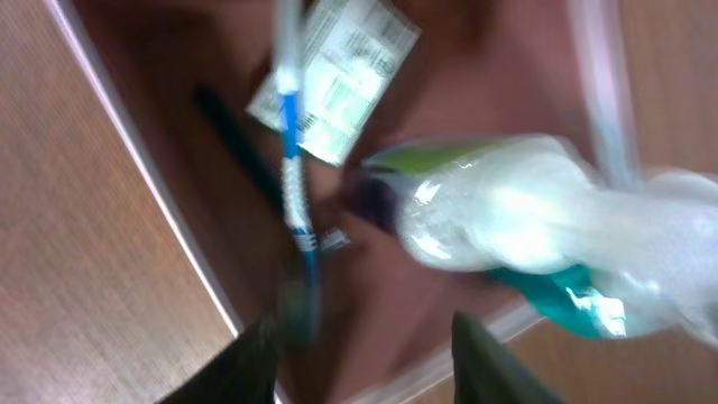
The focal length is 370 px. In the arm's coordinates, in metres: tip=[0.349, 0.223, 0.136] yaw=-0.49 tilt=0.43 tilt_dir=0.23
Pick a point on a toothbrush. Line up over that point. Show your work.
Toothbrush: at (287, 28)
Spot straight below the gripper: (284, 225)
Offset right in the picture ≈ 0.002 m
Offset up in the picture ≈ 0.110 m
Picture right, in the arm's axes = (cos(yaw), sin(yaw)) = (cos(-0.49), sin(-0.49)) = (0.882, -0.471)
Picture up, in the arm's axes = (-sin(yaw), cos(yaw)) = (0.471, 0.882)
Move = offset right × picture right + offset up × picture up = 0.002 × (0.882, -0.471) + 0.110 × (0.471, 0.882) = (0.054, 0.096) m
New position = tip + move = (0.349, 0.223) + (0.054, 0.096) = (0.403, 0.319) m
Length of the move = √(0.054² + 0.096²) = 0.110 m
Lined up before the move (within 0.02 m)? 0.110 ≥ 0.02, so no
